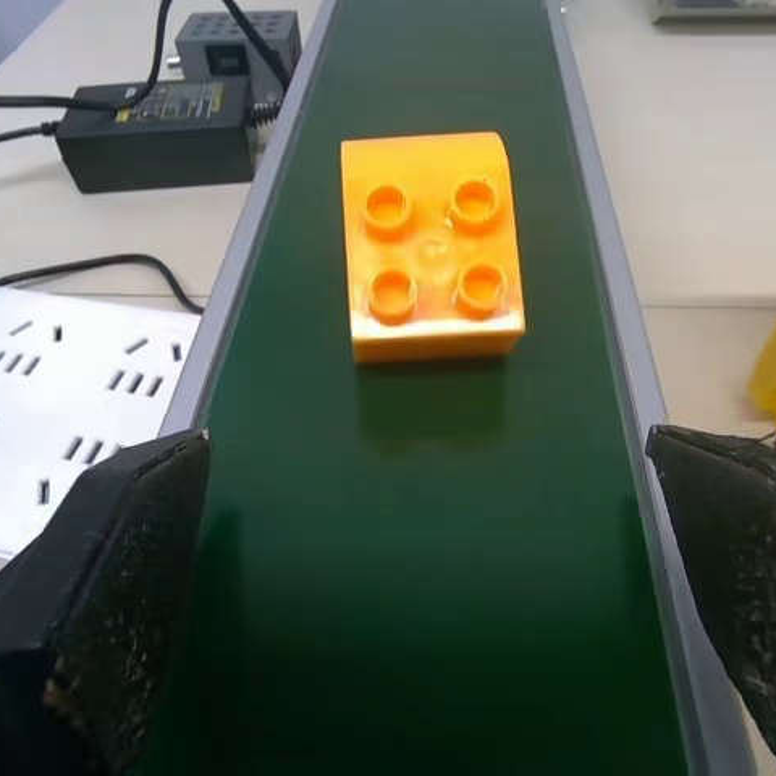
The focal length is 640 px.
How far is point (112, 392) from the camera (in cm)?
19.0
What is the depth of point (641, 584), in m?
0.097
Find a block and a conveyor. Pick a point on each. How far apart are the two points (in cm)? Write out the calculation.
Block: pixel (432, 246), depth ≈ 11.6 cm
Conveyor: pixel (429, 532), depth ≈ 10.5 cm
Difference in the image plane ≈ 5.0 cm
Depth difference = 11.6 - 10.5 = 1.1 cm
Total distance = √(difference in the image plane² + depth difference²) = √(5.0² + 1.1²) = 5.1 cm
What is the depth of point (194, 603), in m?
0.098
